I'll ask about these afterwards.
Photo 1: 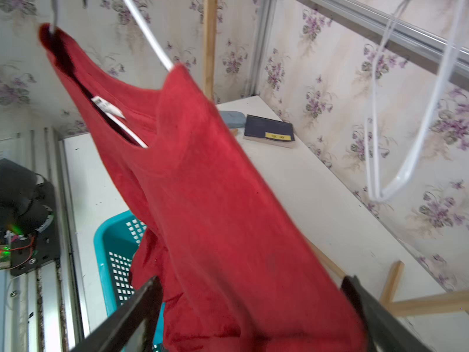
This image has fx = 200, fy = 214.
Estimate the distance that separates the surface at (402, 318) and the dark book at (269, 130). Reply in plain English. Approximately 23.5 in.
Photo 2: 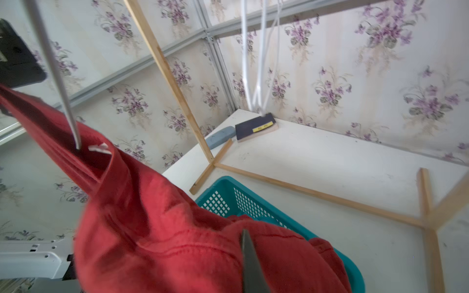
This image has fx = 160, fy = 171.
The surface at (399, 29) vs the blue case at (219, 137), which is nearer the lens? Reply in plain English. The surface at (399, 29) sits closer.
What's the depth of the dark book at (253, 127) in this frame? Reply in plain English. Approximately 29.5 in.
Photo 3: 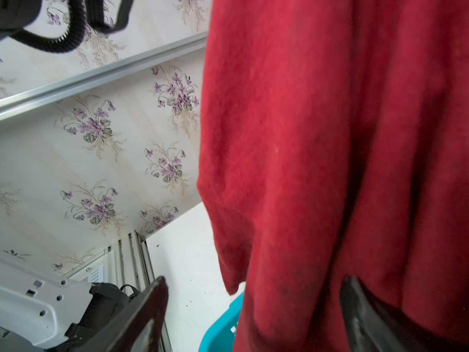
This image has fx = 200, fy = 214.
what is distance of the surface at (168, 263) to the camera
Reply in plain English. The surface at (168, 263) sits about 19.8 in away.
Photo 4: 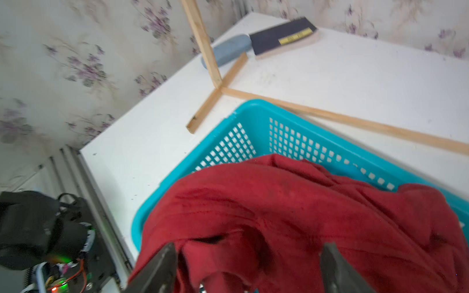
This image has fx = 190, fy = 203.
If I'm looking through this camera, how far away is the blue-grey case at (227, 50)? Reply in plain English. Roughly 22.4 in.
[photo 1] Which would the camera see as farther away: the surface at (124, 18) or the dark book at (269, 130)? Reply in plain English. My answer is the dark book at (269, 130).
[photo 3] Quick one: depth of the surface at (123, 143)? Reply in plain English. Roughly 21.6 in from the viewpoint.
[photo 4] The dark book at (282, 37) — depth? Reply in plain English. The dark book at (282, 37) sits about 22.0 in away.
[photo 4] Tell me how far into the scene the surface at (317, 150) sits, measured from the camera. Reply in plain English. The camera is 10.9 in from the surface at (317, 150).
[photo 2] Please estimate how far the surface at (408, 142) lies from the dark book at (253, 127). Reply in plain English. ~19.9 in
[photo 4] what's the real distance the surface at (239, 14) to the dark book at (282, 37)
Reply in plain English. I get 11.8 in.
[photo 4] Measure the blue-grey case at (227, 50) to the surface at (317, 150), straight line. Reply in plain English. Just about 16.6 in.
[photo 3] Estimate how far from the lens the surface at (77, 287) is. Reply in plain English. Somewhere near 12.1 in.
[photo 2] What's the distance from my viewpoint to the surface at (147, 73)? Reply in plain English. Roughly 26.3 in.
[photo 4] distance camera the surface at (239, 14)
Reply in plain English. I'd say 29.9 in.
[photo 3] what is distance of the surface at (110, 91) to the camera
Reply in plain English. Somewhere near 19.6 in.
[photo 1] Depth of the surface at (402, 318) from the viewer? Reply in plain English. 16.2 in.
